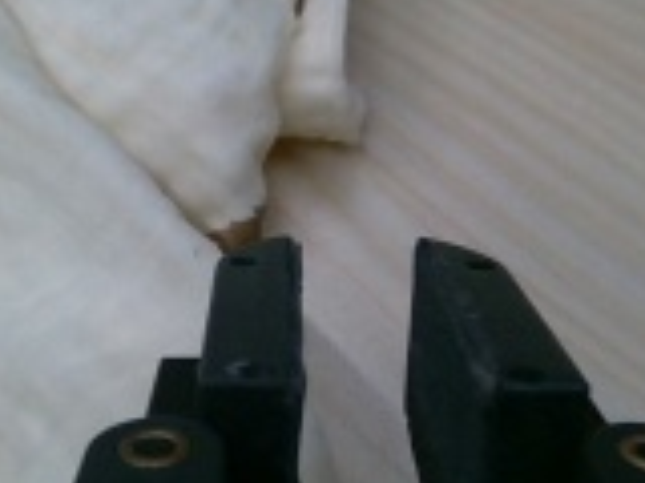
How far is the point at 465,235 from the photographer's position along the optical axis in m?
0.168

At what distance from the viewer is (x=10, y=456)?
120mm

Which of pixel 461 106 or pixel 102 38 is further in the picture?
pixel 461 106

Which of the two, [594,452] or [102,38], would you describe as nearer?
[594,452]

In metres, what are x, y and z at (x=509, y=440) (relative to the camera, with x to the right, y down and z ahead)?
(0.015, 0.016, 0.073)

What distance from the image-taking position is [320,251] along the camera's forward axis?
166 mm

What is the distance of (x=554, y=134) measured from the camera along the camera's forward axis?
182 millimetres

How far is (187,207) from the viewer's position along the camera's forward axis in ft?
0.503

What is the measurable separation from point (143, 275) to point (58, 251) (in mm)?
16

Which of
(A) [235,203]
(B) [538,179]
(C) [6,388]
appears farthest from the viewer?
(B) [538,179]

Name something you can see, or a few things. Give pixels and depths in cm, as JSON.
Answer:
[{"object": "cloth", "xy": [18, 167], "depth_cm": 14.3}]

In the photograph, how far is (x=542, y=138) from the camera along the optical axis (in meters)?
0.181

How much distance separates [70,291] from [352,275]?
0.181 feet

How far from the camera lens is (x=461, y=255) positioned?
97 mm

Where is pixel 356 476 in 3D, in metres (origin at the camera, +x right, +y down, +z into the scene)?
(0.005, 0.038, 0.143)

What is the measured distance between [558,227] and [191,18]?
0.261ft

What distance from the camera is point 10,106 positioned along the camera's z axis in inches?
5.83

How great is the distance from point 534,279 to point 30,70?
10.0 cm
